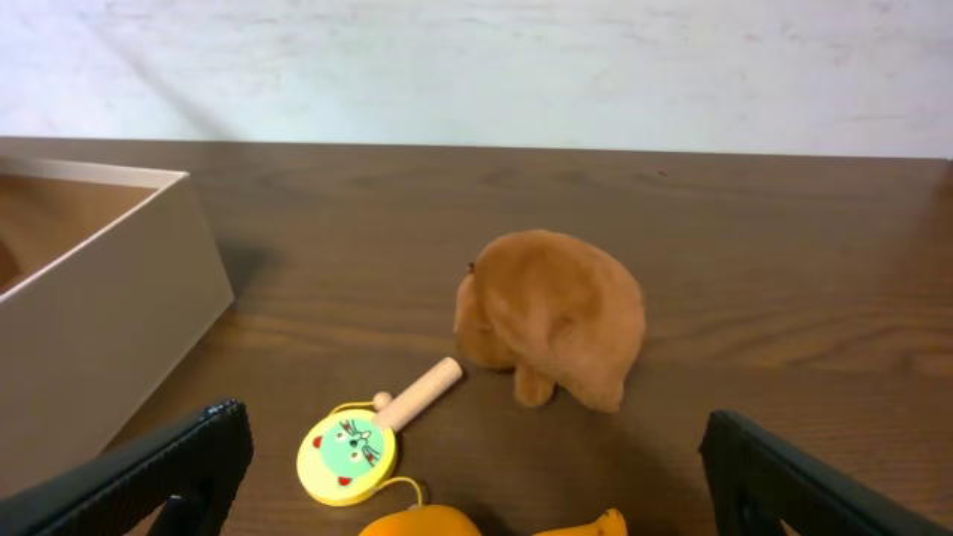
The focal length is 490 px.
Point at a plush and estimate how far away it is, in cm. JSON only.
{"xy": [554, 316], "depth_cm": 24.5}
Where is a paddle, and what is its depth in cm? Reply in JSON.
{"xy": [353, 450], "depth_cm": 24.2}
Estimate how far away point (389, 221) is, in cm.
44.5
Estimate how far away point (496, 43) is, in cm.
52.7
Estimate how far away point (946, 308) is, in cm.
34.7
